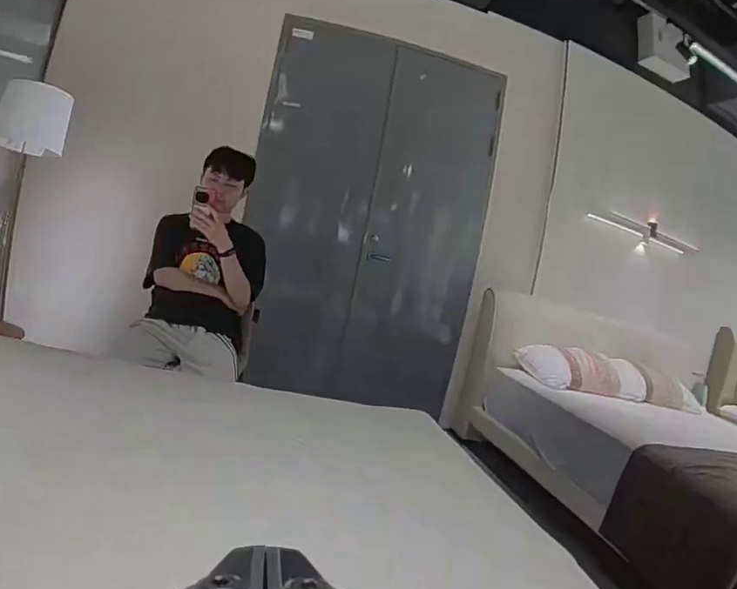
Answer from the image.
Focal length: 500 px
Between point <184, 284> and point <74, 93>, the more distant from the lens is point <74, 93>.
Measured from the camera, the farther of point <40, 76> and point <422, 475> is point <40, 76>.
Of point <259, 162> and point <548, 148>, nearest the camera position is point <259, 162>.
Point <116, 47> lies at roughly 2.46 m from the camera.
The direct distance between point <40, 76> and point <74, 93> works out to 0.26 m.
